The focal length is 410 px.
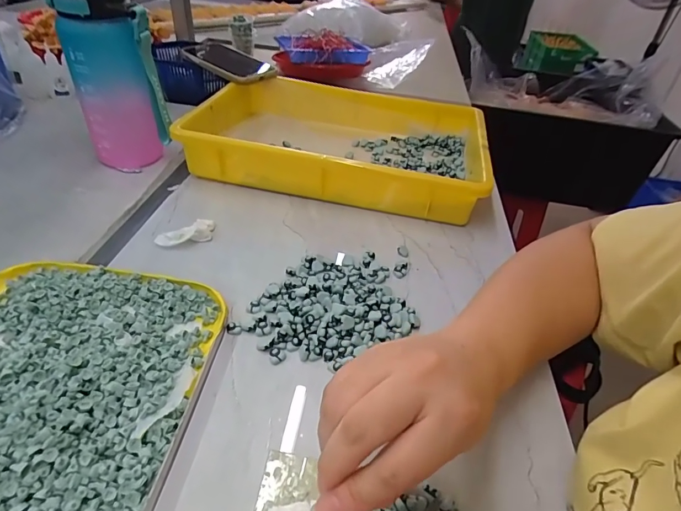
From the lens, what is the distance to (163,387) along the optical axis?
0.281 m

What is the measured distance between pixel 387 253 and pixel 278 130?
31.8cm

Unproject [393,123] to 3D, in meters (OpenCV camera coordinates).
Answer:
(0.082, -0.204, 0.642)

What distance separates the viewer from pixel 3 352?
29.8 cm

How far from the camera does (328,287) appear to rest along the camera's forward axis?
0.370m

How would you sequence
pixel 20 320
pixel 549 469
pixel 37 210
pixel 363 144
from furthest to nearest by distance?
pixel 363 144, pixel 37 210, pixel 20 320, pixel 549 469

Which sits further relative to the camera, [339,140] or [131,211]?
[339,140]

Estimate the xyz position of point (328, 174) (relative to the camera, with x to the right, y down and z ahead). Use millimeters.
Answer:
(-13, -90, 459)

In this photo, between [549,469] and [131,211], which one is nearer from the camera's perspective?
[549,469]

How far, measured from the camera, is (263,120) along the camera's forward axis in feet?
2.101

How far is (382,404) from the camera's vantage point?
0.187 meters

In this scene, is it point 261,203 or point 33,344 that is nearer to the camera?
point 33,344

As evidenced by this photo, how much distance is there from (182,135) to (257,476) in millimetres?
370

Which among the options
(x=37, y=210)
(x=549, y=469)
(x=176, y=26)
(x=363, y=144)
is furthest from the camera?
(x=176, y=26)

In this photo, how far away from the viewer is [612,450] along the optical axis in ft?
0.768

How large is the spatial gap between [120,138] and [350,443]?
0.469 metres

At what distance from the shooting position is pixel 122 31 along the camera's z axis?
432 mm

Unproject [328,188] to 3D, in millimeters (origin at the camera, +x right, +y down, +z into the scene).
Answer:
(-14, -77, 476)

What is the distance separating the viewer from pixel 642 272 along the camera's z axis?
279 millimetres

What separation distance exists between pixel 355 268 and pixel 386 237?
6.9 cm

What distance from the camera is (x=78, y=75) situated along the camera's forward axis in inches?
17.72

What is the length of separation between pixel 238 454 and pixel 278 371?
0.070 meters

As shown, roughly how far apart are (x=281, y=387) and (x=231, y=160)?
10.94 inches
